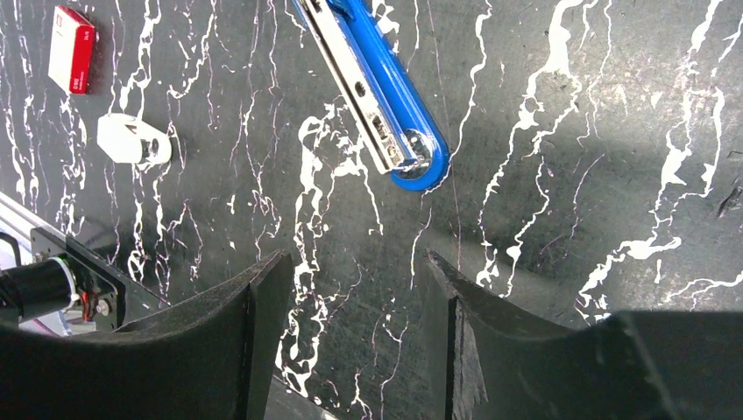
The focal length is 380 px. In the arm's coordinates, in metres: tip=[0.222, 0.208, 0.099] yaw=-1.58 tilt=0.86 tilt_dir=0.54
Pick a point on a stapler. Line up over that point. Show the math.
Stapler: at (406, 144)
Where the gripper would land: (432, 221)
Gap right in the picture ≈ -0.009 m
Gap up in the picture ≈ 0.044 m
Picture right, in the arm's axes = (cos(yaw), sin(yaw)) = (cos(-1.58), sin(-1.58)) = (-0.009, -1.000)
Picture up, in the arm's axes = (-sin(yaw), cos(yaw)) = (1.000, -0.009)
Move = gap right * picture right + gap up * picture up = -0.009 * (-0.009, -1.000) + 0.044 * (1.000, -0.009) = (0.044, 0.009) m
Goal = tip + move = (0.222, 0.208) + (0.044, 0.009) = (0.266, 0.217) m
Length of the move = sqrt(0.044^2 + 0.009^2) = 0.045 m
Lined up before moving (within 0.02 m)? 0.045 >= 0.02, so no
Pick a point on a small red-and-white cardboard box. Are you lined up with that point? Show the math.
Small red-and-white cardboard box: at (73, 32)
Where the gripper would land: (432, 221)
Gap right in the picture ≈ -0.339 m
Gap up in the picture ≈ 0.148 m
Picture right, in the arm's axes = (cos(yaw), sin(yaw)) = (cos(-1.58), sin(-1.58)) = (-0.009, -1.000)
Picture up, in the arm's axes = (-sin(yaw), cos(yaw)) = (1.000, -0.009)
Move = gap right * picture right + gap up * picture up = -0.339 * (-0.009, -1.000) + 0.148 * (1.000, -0.009) = (0.151, 0.338) m
Goal = tip + move = (0.222, 0.208) + (0.151, 0.338) = (0.373, 0.546) m
Length of the move = sqrt(0.151^2 + 0.338^2) = 0.370 m
Lined up (within 0.02 m)? 0.370 >= 0.02, so no
